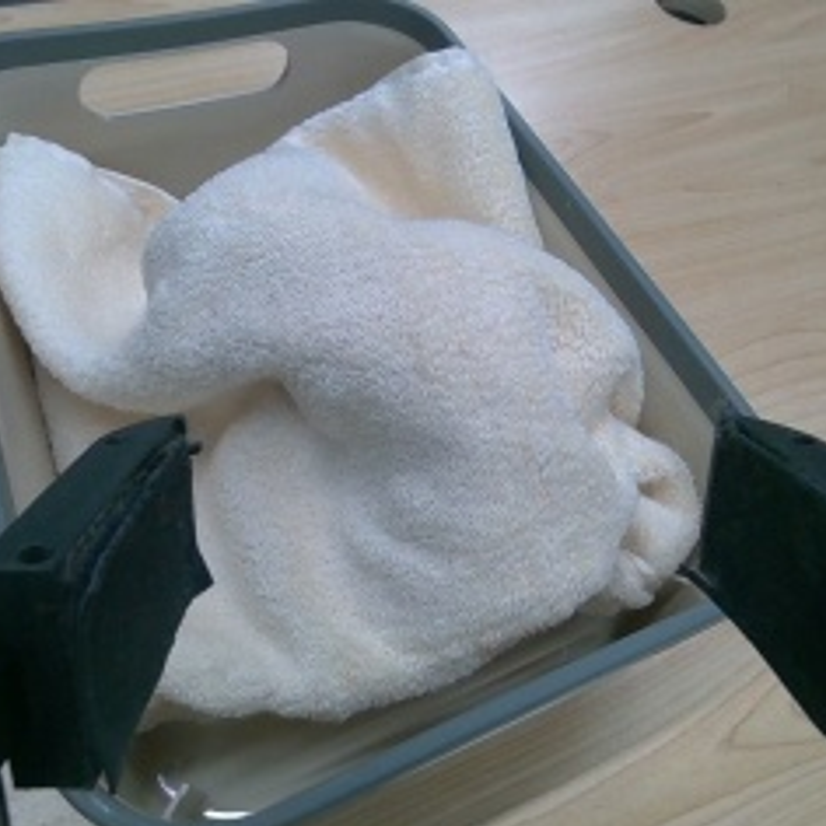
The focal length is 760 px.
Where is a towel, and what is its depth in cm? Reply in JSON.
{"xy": [330, 306], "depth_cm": 18.2}
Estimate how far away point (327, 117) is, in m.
0.28
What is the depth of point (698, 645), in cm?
26.8
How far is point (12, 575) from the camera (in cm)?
6.5
